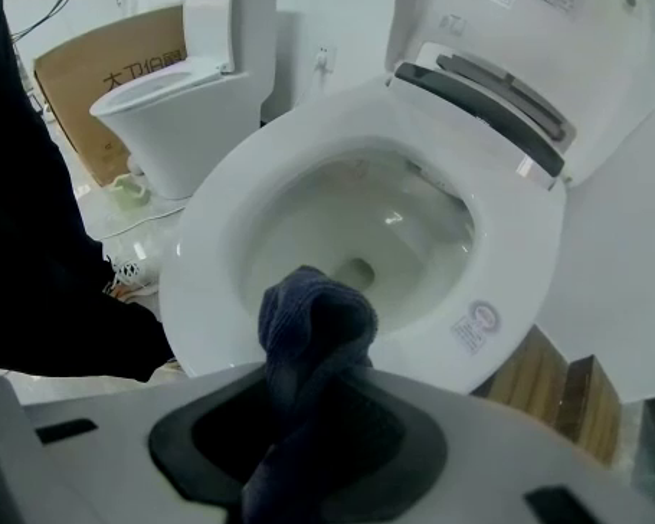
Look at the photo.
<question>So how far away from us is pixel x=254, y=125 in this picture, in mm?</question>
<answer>719 mm.</answer>
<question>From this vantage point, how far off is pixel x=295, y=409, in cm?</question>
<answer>8.5 cm.</answer>
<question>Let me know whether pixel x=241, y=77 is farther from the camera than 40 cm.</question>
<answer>Yes.</answer>
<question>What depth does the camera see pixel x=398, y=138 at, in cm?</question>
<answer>30.2 cm.</answer>
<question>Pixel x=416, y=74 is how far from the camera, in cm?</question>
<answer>29.1 cm.</answer>
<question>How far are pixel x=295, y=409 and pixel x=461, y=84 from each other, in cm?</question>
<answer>46.2 cm.</answer>
